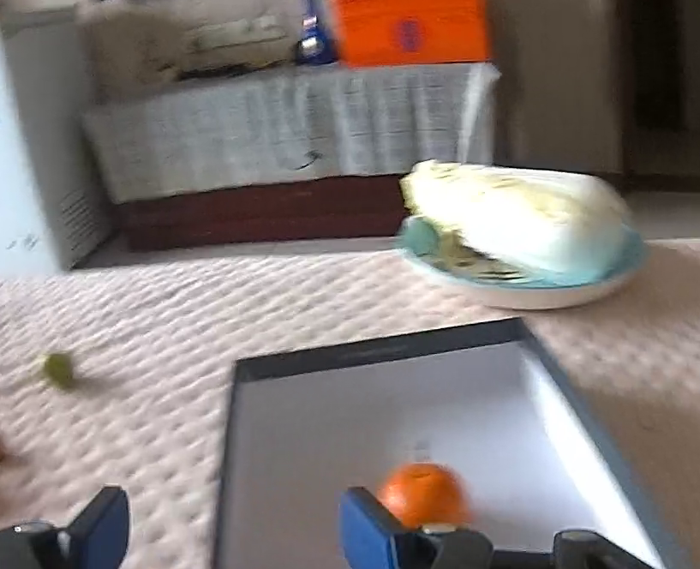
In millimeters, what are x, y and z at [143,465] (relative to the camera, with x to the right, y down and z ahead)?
(-115, 102, 336)

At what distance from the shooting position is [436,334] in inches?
14.19

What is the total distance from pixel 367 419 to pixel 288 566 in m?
0.112

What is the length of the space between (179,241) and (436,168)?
1.568 meters

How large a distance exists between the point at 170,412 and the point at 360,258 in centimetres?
24.7

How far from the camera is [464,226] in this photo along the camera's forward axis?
51.4cm

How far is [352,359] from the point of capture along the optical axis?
35.9 cm

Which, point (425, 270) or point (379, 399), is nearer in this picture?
point (379, 399)

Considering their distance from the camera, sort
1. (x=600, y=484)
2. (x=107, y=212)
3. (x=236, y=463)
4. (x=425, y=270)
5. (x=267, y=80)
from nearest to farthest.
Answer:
(x=600, y=484), (x=236, y=463), (x=425, y=270), (x=267, y=80), (x=107, y=212)

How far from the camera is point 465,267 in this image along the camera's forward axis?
530 millimetres

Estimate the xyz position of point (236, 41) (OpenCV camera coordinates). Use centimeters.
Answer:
(-36.6, -85.7, 209.4)

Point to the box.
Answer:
(598, 420)

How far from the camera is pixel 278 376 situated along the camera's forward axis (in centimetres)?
35.6

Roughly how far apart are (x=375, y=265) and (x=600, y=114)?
179.6 centimetres

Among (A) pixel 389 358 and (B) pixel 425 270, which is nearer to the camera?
(A) pixel 389 358

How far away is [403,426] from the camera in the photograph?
0.346 metres

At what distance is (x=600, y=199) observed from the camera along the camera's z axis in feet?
1.462

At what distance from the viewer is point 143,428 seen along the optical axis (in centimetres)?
36.9
